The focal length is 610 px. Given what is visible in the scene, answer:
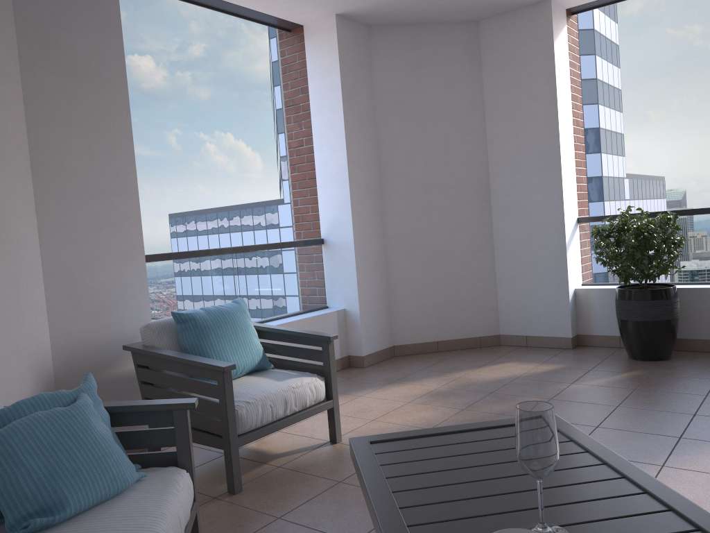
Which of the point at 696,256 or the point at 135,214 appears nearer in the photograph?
the point at 135,214

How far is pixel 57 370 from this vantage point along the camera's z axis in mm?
3126

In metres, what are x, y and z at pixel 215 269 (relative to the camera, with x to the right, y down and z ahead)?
(-0.99, 0.02, 4.37)

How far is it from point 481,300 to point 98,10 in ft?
12.4

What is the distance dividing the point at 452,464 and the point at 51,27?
115 inches

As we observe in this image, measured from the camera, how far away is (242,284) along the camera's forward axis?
457cm

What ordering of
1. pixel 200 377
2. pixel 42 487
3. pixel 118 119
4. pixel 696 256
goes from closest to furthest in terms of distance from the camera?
pixel 42 487, pixel 200 377, pixel 118 119, pixel 696 256

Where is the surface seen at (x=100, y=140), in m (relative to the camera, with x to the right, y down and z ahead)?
(-1.38, -0.68, 3.34)

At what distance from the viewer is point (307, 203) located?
5.34 m

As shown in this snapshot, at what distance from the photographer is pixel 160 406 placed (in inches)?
84.2

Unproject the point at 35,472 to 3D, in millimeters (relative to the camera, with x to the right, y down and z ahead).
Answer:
(-883, 567, 1697)

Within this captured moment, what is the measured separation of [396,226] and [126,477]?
151 inches

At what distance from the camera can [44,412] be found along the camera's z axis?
185 centimetres

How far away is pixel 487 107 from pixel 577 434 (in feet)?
13.5

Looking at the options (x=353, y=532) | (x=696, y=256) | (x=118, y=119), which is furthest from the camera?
(x=696, y=256)

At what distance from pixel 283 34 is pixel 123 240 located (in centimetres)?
274

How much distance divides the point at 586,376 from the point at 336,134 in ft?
8.78

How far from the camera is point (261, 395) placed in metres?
2.98

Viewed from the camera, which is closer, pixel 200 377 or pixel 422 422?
pixel 200 377

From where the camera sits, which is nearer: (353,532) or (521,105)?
(353,532)

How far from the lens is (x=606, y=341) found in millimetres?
5171

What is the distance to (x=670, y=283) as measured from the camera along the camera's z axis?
5001 mm

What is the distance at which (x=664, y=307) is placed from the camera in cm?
448
